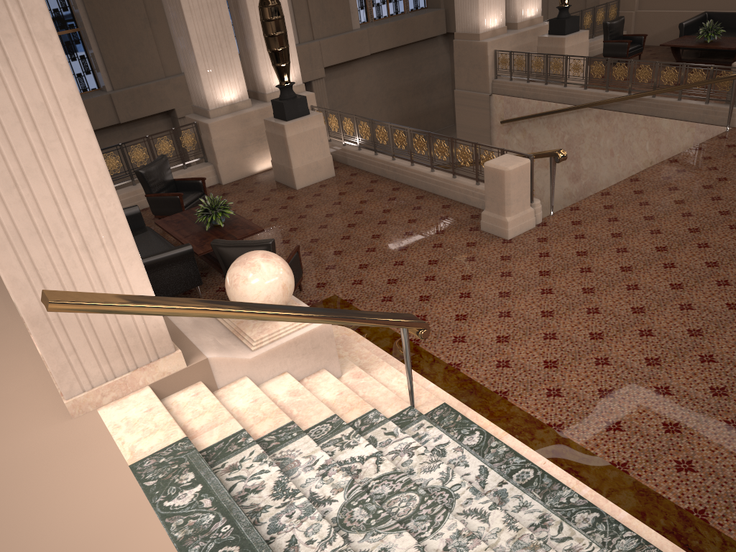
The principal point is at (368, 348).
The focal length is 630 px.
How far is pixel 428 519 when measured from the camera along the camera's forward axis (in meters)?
3.30

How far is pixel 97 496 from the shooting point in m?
3.22

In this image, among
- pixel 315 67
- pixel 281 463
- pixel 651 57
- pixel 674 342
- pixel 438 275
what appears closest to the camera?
pixel 281 463

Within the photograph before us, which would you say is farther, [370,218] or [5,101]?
[370,218]

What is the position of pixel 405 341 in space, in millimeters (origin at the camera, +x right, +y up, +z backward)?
(254, 52, -4344)

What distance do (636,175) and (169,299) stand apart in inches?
275

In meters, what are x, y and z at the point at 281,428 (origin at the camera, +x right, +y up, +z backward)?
(-0.53, -0.49, -3.88)

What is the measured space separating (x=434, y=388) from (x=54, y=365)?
2779 millimetres

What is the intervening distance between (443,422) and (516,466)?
25.8 inches

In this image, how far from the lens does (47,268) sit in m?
3.41

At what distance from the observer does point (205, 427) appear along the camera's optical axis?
3793mm

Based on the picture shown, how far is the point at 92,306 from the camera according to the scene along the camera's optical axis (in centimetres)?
296

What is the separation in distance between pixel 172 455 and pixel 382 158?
703 cm

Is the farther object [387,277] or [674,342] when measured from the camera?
[387,277]

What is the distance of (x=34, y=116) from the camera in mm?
3099

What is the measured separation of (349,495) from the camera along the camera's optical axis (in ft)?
11.0

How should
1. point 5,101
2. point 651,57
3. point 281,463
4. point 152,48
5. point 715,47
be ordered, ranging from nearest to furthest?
point 5,101, point 281,463, point 715,47, point 651,57, point 152,48

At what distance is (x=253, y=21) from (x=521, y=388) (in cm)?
782

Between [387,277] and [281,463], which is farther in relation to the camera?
[387,277]

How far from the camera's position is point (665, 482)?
4020 mm

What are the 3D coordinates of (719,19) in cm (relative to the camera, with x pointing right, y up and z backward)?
(714, 669, -1284)

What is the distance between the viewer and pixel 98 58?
1473 centimetres

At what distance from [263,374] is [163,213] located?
5292mm
